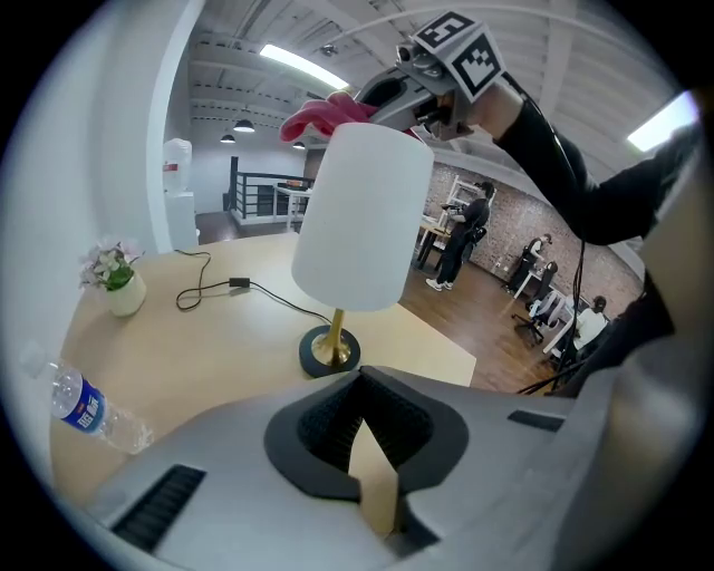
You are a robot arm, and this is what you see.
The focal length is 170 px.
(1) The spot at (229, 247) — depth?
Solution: 61.6 centimeters
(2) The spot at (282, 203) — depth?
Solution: 331.2 centimeters
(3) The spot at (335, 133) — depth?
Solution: 13.8 centimeters
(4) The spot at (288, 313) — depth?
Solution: 41.9 centimeters
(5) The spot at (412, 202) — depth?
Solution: 14.7 centimeters
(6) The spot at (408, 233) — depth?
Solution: 16.3 centimeters
